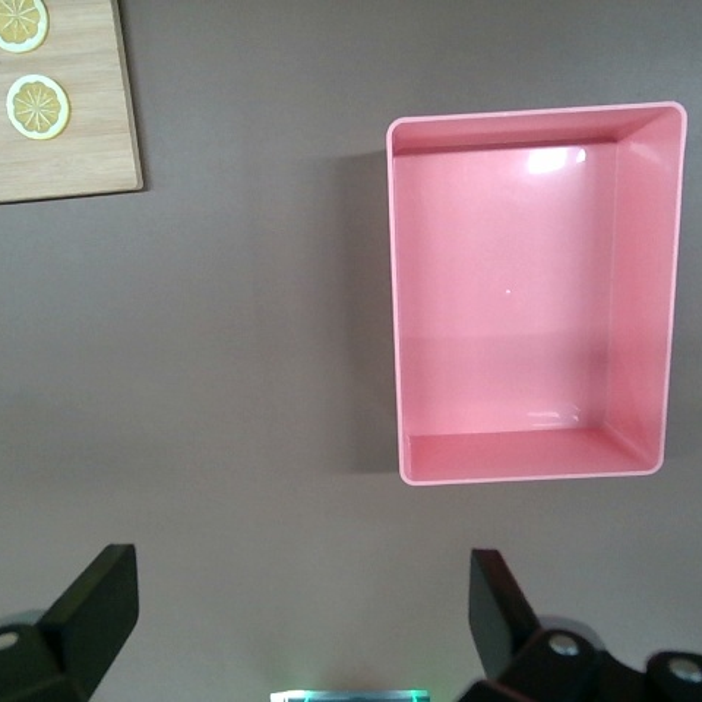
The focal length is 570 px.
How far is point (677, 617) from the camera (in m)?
0.666
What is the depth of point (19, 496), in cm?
64.7
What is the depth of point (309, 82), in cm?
54.7
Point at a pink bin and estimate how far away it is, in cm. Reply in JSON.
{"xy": [536, 220], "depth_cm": 57.3}
